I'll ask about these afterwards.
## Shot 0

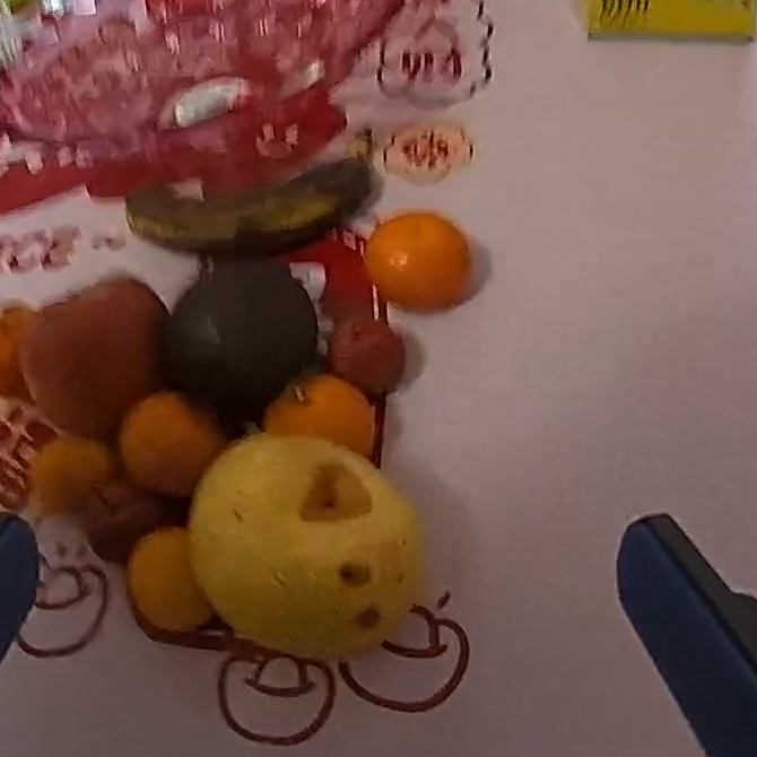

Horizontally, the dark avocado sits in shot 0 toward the left.
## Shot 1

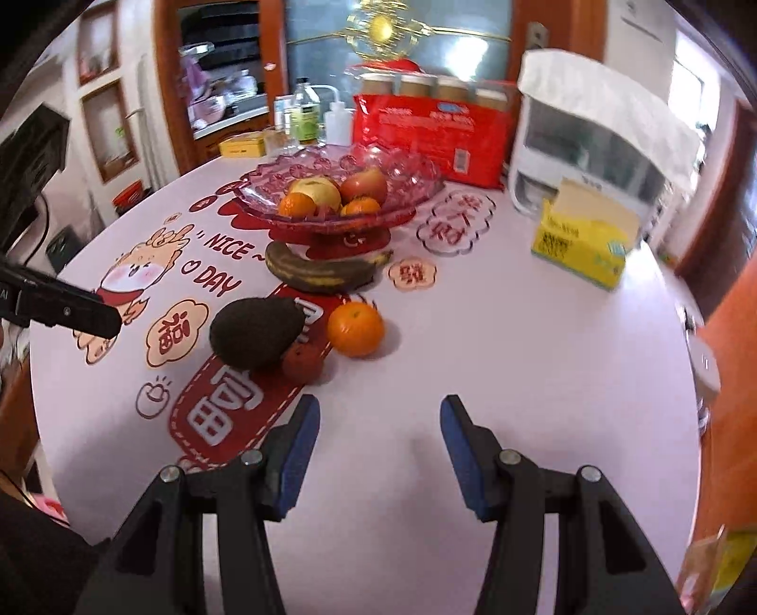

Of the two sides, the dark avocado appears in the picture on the left.
